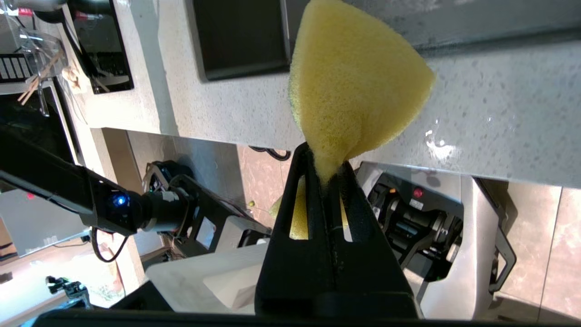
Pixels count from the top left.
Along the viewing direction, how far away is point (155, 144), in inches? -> 113.0 in or so.
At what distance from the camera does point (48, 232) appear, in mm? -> Estimated at 1534 mm.
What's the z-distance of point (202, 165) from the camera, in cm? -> Approximately 233.9 cm.
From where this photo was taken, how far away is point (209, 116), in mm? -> Point (209, 116) sits about 508 mm away.
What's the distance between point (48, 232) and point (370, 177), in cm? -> It comes to 167.2 cm.
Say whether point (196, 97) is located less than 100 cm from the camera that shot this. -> yes
